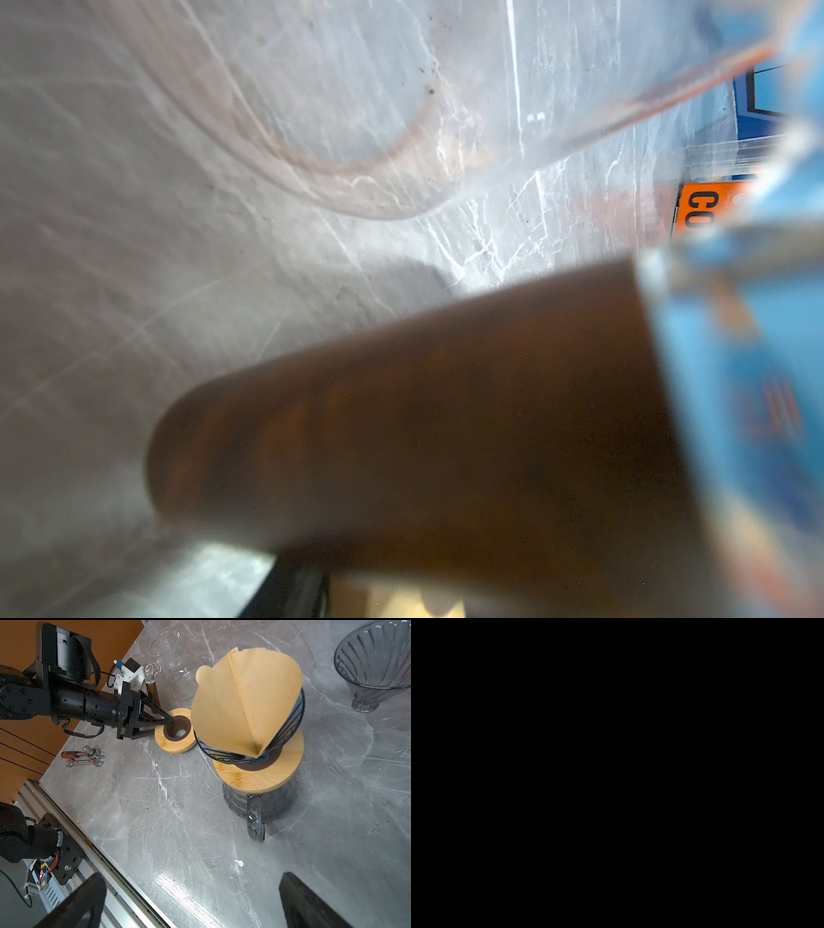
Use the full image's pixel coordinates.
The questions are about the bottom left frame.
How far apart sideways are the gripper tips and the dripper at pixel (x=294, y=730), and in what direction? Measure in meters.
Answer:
Best guess: 0.074 meters to the right.
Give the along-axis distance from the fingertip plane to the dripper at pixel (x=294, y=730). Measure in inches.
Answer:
2.8 inches along the approach axis.
